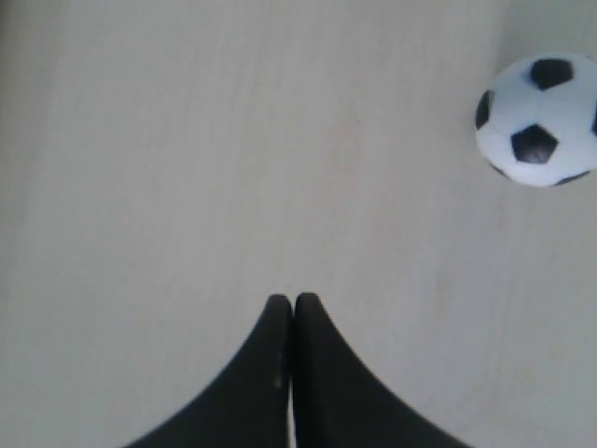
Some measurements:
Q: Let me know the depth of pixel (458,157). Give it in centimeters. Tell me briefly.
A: It's 14.7 cm away.
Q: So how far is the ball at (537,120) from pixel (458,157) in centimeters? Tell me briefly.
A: The distance is about 3.6 cm.
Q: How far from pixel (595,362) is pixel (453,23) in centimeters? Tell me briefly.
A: It comes to 11.8 cm.
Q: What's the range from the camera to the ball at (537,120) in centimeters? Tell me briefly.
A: Around 11.2 cm.
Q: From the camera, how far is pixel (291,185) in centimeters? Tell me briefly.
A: Its depth is about 15.4 cm.
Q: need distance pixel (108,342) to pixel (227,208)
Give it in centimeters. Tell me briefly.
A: Close to 6.8 cm.
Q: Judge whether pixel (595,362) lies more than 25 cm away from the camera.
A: No.
